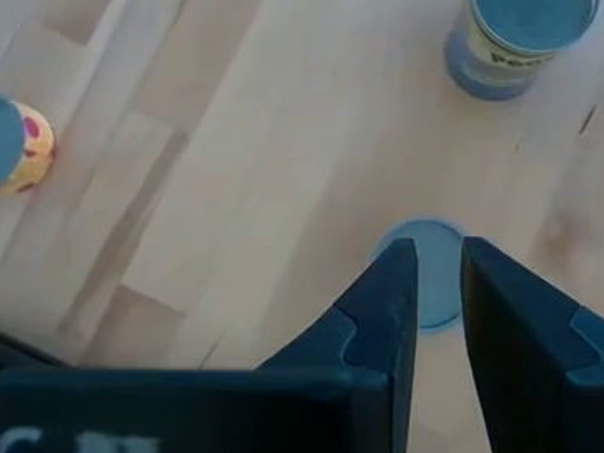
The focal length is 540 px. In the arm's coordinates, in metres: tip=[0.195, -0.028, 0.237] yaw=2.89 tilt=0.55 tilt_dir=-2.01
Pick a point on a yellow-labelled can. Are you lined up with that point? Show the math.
Yellow-labelled can: pixel (528, 14)
Going straight down, the gripper lands at: (359, 269)
Offset right in the image ≈ 0.079 m
Offset up in the image ≈ 0.129 m
Image right, in the arm's axes = (cos(yaw), sin(yaw)) = (cos(2.89), sin(2.89)) = (-0.969, 0.249)
Image up, in the arm's axes = (-sin(yaw), cos(yaw)) = (-0.249, -0.969)
Move = offset right · image right + offset up · image up = 0.079 · (-0.969, 0.249) + 0.129 · (-0.249, -0.969) = (-0.109, -0.105) m
New position = tip + move = (0.195, -0.028) + (-0.109, -0.105) = (0.086, -0.133) m
Length of the move = √((-0.109)² + (-0.105)²) = 0.151 m
Lined up (within 0.02 m)? 0.151 ≥ 0.02, so no
